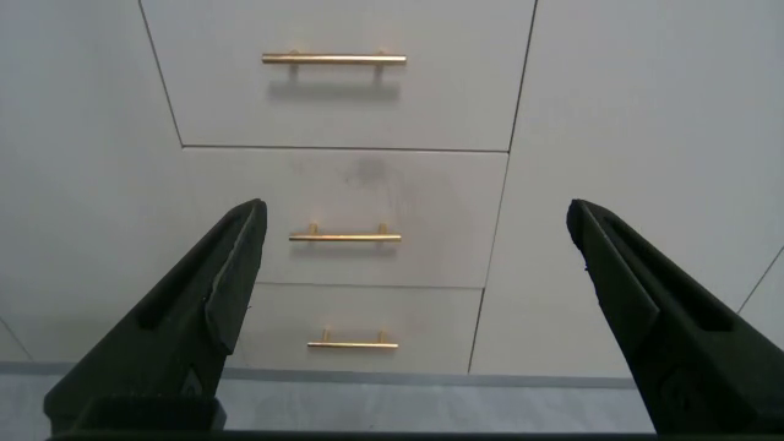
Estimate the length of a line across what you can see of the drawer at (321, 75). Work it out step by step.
Physical size ~ 38.6 cm
Endpoints: (163, 75), (521, 75)
Size in the image = 521 - 163 = 358 px
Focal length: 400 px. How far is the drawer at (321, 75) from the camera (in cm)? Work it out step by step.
Distance = focal length * physical size / size in the image = 400 * 38.6 / 358 = 43.1 cm
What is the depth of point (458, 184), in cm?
50.5
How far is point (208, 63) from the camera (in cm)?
42.7
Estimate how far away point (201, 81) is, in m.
0.439
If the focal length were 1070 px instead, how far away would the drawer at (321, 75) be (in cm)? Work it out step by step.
Distance = focal length * physical size / size in the image = 1070 * 38.6 / 358 = 115.4 cm
